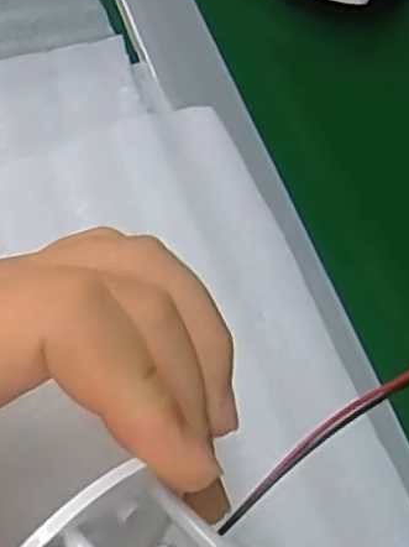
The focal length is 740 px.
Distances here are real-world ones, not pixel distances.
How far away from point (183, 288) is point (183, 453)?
0.141ft

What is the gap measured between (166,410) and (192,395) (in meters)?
0.019

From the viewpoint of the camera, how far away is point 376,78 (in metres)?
0.720

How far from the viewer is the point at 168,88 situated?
0.356 meters

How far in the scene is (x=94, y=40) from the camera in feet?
1.181

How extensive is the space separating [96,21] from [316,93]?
400mm

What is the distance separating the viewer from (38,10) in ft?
1.209

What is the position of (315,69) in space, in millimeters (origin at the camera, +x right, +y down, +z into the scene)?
(107, -197, 714)

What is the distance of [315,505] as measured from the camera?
266mm

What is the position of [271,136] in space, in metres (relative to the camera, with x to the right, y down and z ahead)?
(0.068, -0.140, 0.757)

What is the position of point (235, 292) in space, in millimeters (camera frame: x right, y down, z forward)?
(12, 7, 302)

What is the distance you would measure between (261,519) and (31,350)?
0.494 feet

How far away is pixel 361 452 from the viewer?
0.277 m

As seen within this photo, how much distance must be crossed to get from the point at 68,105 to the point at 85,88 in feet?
0.046

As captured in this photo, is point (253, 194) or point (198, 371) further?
point (253, 194)

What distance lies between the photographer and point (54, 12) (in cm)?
36.9

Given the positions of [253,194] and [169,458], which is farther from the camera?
[253,194]

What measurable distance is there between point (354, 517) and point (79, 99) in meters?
0.207

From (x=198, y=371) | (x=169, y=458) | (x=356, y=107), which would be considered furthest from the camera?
(x=356, y=107)

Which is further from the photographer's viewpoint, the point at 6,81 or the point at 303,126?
the point at 303,126

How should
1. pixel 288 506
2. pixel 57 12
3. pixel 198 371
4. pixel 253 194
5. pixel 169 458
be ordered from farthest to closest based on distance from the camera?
pixel 57 12, pixel 253 194, pixel 288 506, pixel 198 371, pixel 169 458

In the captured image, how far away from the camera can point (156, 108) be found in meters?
0.345

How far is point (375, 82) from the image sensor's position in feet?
2.368
